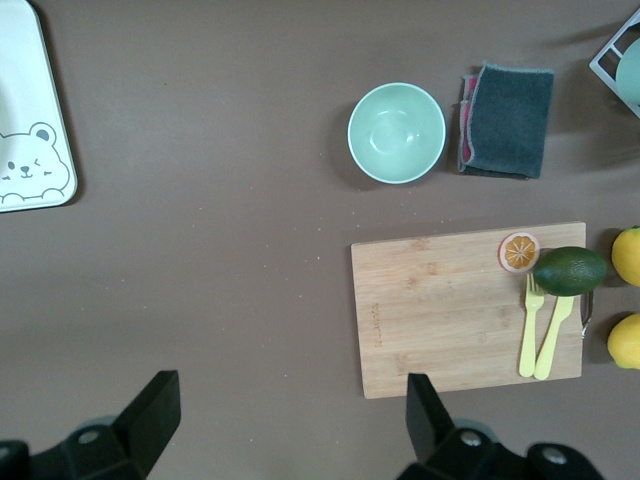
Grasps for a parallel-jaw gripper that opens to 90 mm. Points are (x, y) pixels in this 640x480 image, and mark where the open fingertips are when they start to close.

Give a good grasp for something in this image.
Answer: [[549, 300], [582, 239]]

